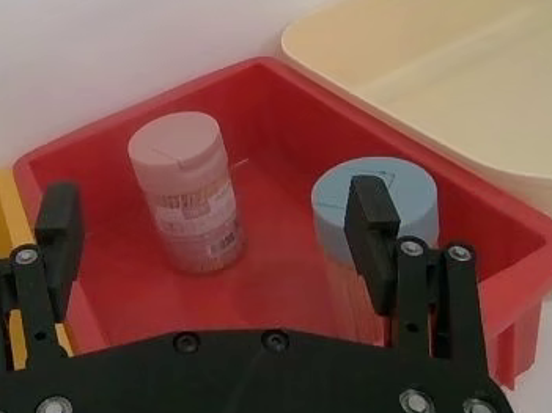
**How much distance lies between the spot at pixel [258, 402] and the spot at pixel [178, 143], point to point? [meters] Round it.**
~0.23 m.

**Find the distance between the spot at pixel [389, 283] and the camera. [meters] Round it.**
~0.15 m.

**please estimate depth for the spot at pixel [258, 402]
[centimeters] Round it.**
~11 cm.

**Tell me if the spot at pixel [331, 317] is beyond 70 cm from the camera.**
No.

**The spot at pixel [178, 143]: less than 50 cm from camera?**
Yes.

